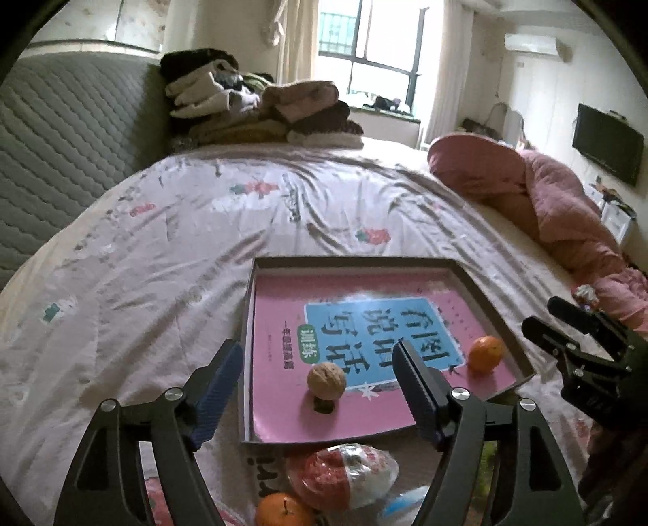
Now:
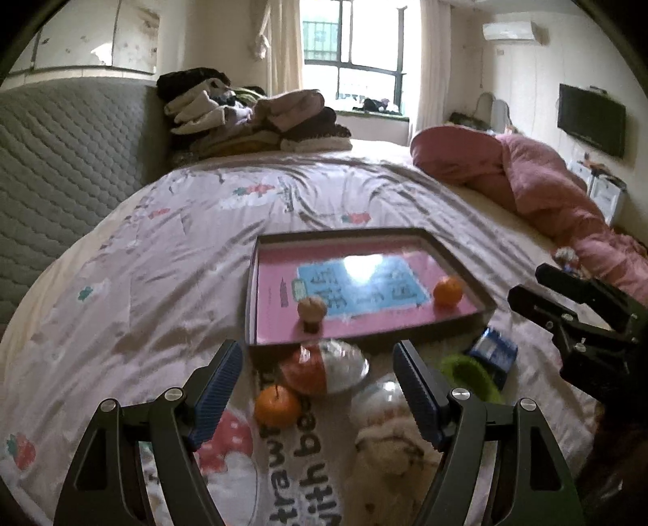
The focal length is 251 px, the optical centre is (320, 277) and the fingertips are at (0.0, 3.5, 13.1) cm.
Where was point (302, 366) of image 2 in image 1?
[319, 483]
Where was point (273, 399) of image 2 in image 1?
[280, 516]
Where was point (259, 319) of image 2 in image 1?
[256, 387]
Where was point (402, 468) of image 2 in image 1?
out of view
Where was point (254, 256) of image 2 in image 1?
[250, 287]
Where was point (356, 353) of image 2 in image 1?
[387, 463]
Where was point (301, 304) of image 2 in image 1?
[313, 376]
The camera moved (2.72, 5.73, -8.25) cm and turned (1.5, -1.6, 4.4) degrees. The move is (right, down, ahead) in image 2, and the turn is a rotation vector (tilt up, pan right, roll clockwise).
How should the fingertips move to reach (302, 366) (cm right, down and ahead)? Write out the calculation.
Same point in image 1: (319, 483)
Lens distortion: too large to triangulate
Estimated depth ~ 19.2 cm
Right of the camera ~ -1.4 cm
Down from the camera ~ 7.2 cm
From the fingertips = (right, down, depth) - fingertips = (-1.4, 7.2, 19.2) - (0.0, 3.5, 13.1) = (-1.4, 3.7, 6.1) cm
Would closing now pinch that exact spot? no
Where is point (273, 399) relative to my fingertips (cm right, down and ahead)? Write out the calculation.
Same point in image 1: (280, 516)
Lens distortion: too large to triangulate
Estimated depth ~ 18.1 cm
Right of the camera ~ -3.8 cm
Down from the camera ~ 9.8 cm
From the fingertips = (right, down, depth) - fingertips = (-3.8, 9.8, 18.1) - (0.0, 3.5, 13.1) = (-3.8, 6.3, 5.0) cm
Would closing now pinch that exact spot? no
